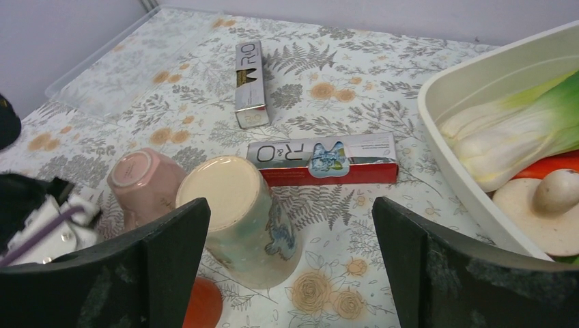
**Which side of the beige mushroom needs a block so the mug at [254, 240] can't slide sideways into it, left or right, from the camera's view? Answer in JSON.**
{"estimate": "left"}

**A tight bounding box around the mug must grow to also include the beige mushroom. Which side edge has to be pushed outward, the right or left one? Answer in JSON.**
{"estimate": "right"}

